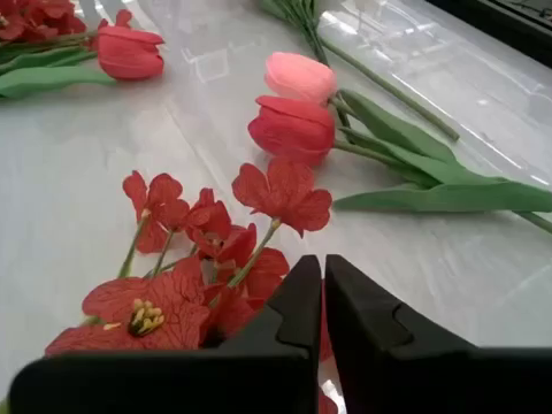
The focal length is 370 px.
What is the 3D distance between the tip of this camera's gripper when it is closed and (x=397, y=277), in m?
0.068

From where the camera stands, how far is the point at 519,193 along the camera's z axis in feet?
0.579

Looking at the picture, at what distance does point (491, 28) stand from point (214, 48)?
9.11 inches

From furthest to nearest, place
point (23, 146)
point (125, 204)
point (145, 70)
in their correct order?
point (145, 70) → point (23, 146) → point (125, 204)

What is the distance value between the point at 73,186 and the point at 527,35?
34.3cm

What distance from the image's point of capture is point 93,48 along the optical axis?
0.290 metres

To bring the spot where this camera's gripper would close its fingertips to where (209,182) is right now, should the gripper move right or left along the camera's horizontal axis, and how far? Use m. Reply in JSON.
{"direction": "left", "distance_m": 0.050}

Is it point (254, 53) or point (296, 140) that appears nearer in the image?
point (296, 140)

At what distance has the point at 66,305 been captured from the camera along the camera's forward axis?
16.0cm

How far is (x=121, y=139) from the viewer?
22.9 cm

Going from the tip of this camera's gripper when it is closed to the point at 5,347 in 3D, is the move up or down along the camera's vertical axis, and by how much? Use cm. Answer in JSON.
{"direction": "down", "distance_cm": 3.7}

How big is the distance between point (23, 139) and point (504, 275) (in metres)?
0.276

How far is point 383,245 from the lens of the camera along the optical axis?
0.571 feet

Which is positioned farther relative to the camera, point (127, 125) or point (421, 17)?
point (421, 17)

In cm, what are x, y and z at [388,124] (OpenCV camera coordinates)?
(6.4, -4.7, 21.0)

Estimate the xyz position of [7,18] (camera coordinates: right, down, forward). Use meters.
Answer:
(-0.187, -0.131, 0.263)

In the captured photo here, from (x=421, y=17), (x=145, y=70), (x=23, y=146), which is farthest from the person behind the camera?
(x=421, y=17)

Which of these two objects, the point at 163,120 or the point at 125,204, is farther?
the point at 163,120

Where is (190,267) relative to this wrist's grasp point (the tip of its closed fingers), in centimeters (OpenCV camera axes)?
(-4.1, 0.0, 1.0)

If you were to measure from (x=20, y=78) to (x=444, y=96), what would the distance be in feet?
0.941

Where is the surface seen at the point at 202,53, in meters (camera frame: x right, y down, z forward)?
(-0.057, -0.120, 0.293)

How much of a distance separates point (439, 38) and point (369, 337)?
310mm

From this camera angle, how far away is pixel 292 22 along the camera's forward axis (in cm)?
31.8

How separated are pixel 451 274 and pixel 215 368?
0.155 metres

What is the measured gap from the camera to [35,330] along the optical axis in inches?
6.02

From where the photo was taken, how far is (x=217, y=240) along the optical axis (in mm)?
140

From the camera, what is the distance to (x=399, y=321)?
6.5 cm
